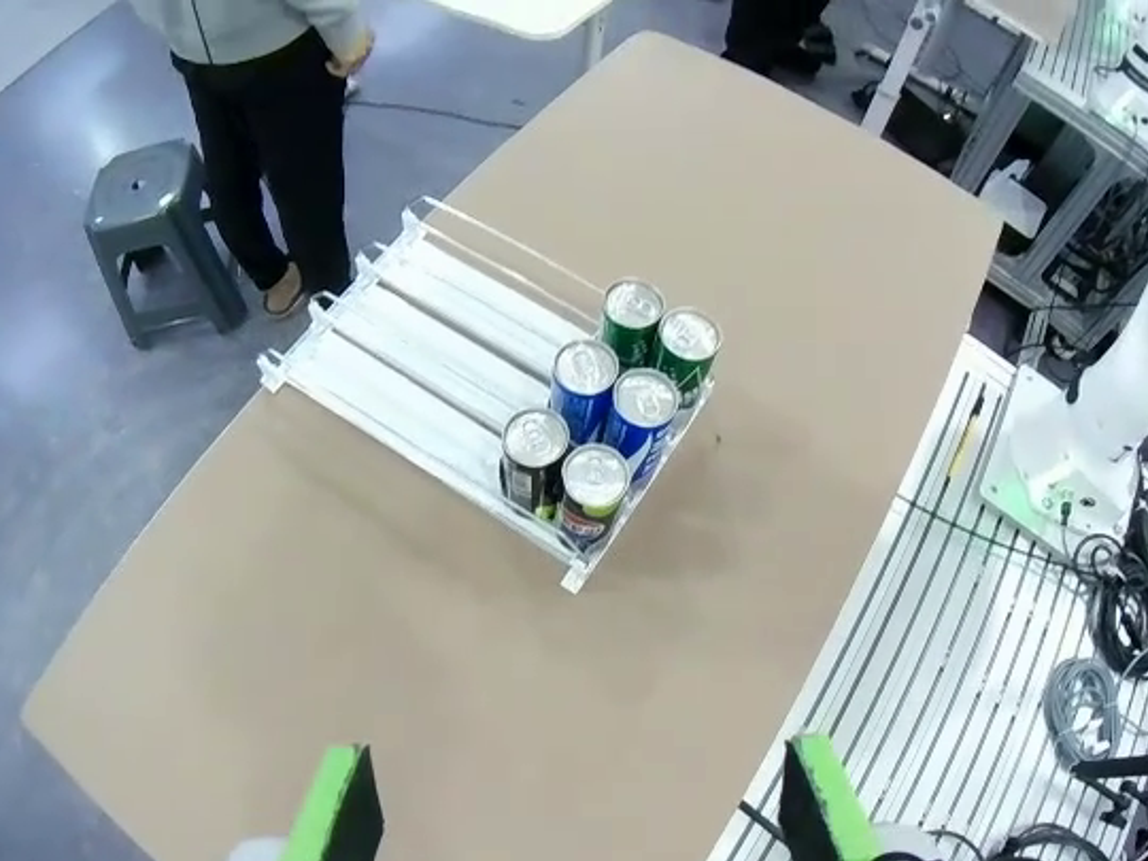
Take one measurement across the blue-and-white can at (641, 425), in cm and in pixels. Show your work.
Actual size ~ 4.7 cm
Edge pixels: (611, 414), (667, 435)
Size in the image = sqrt((667 - 611)**2 + (435 - 414)**2) = 60 px
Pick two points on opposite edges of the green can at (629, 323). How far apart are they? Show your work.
Actual size ~ 4.5 cm
Edge pixels: (602, 317), (656, 330)
Size in the image = sqrt((656 - 602)**2 + (330 - 317)**2) = 56 px
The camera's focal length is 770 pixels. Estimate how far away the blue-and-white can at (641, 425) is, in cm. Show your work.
Distance from the camera = focal length * actual size / size in the image = 770 * 4.7 / 60 = 60.3 cm
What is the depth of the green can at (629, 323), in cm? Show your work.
Distance from the camera = focal length * actual size / size in the image = 770 * 4.5 / 56 = 61.9 cm
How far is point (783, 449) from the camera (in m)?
0.74
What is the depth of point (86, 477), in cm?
157.4
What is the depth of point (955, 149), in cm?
222.0
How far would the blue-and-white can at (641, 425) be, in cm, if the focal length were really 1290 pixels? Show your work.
Distance from the camera = focal length * actual size / size in the image = 1290 * 4.7 / 60 = 101.0 cm
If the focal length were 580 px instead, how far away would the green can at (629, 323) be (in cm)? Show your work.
Distance from the camera = focal length * actual size / size in the image = 580 * 4.5 / 56 = 46.6 cm
